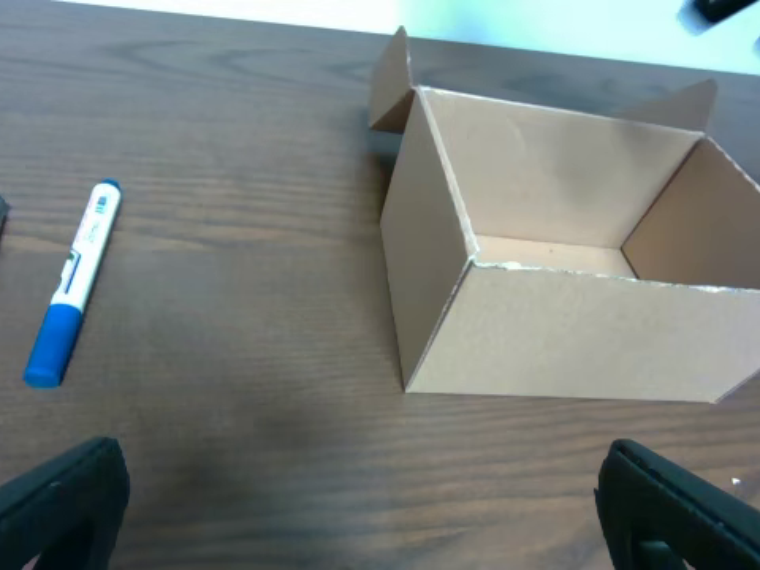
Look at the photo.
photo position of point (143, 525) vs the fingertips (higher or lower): Lower
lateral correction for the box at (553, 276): Right
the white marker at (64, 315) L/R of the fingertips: Left
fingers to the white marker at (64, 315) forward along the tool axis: 140 mm
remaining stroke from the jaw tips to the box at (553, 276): 115 mm
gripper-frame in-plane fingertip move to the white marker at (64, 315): 139 mm left, 47 mm down
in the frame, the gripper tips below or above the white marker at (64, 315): Below
